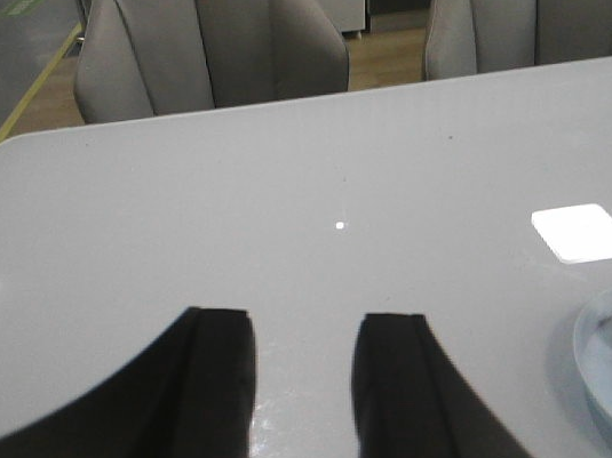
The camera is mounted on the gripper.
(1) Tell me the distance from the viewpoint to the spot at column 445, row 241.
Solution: 21.8 in
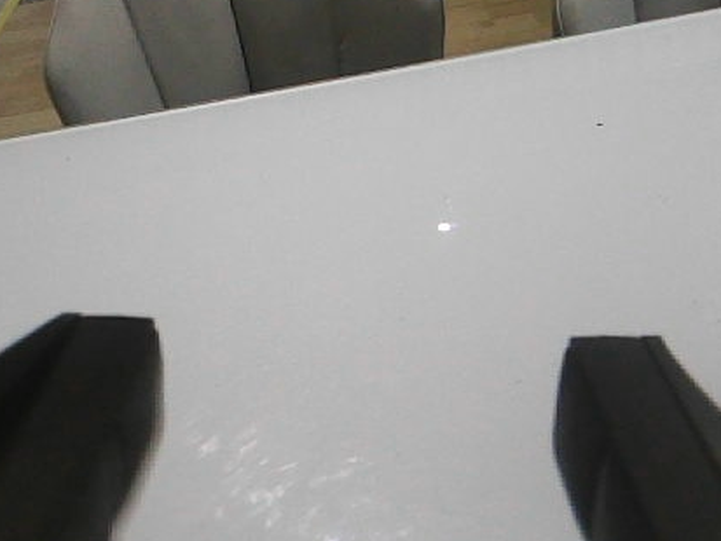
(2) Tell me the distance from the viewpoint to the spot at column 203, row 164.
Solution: 30.5 in
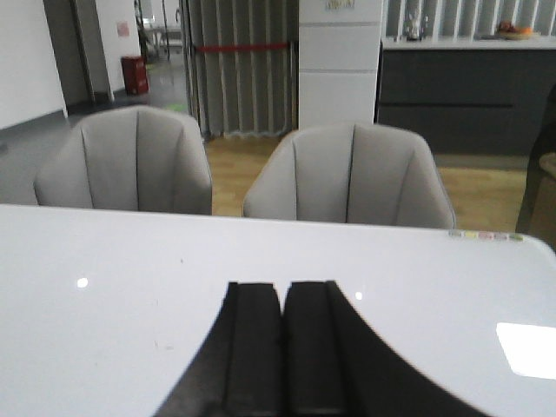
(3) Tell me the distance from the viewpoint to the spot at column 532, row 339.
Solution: 23.3 in
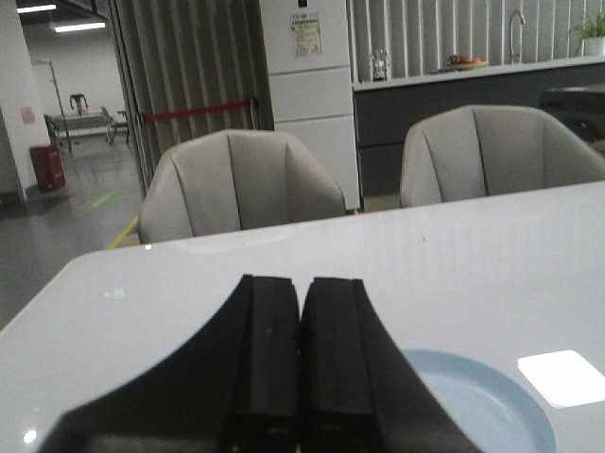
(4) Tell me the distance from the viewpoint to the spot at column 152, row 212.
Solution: 41.3 in
